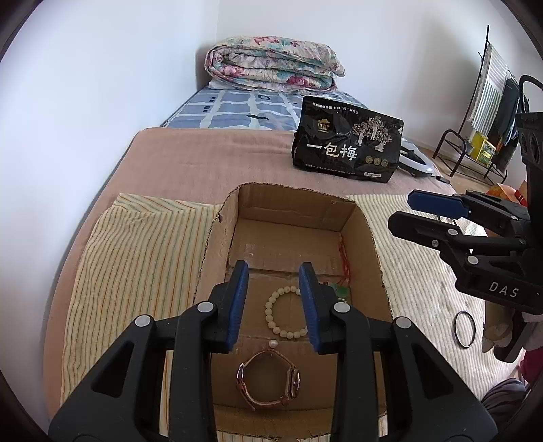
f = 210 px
**Question:** What's the distance to the spot at (203,268) from the camera position?
**Answer:** 17.4 cm.

**Question:** What's the depth of the spot at (186,65) in this frame?
**Answer:** 68.1 cm.

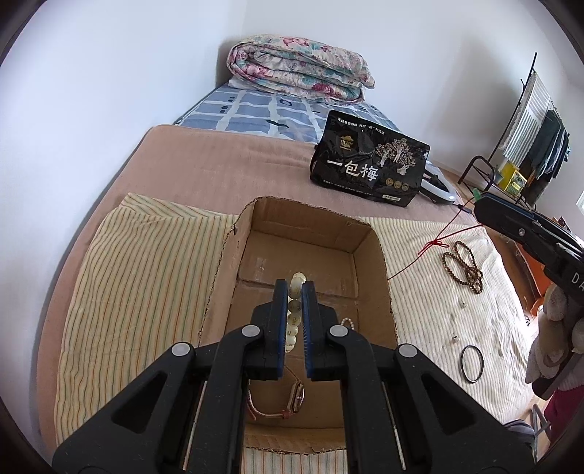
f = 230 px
**Question:** What's the distance to the spot at (139,108) from the camera position?
**Answer:** 35.1 cm.

**Question:** What's the depth of the spot at (420,88) in this frame?
**Answer:** 128.9 cm.

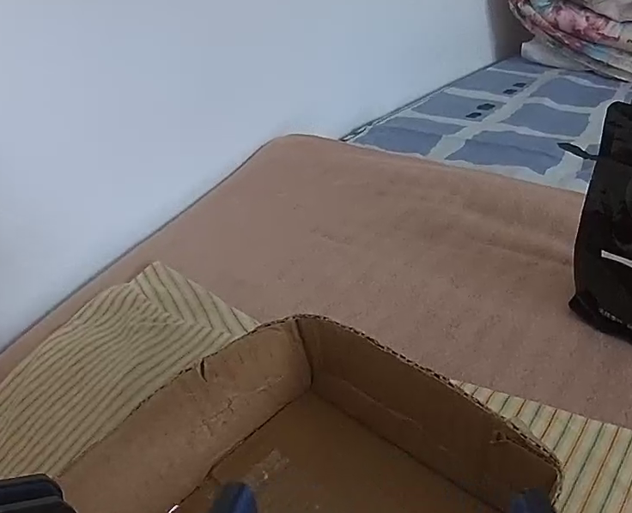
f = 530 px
**Question:** What's the distance to the spot at (90,22) from the camera position?
**Answer:** 41.8 cm.

**Question:** What's the depth of the spot at (584,392) in this frame?
**Answer:** 27.7 cm.

